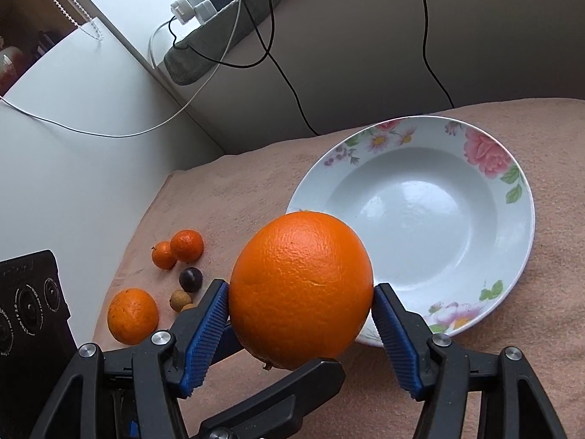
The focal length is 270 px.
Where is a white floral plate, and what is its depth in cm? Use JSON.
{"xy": [427, 221], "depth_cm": 17.5}
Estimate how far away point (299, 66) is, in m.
0.366
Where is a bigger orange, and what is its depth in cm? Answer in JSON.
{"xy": [133, 316], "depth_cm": 24.0}
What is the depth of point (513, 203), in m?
0.125
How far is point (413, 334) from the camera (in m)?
0.077
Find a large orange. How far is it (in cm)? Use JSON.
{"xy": [301, 286], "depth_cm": 9.5}
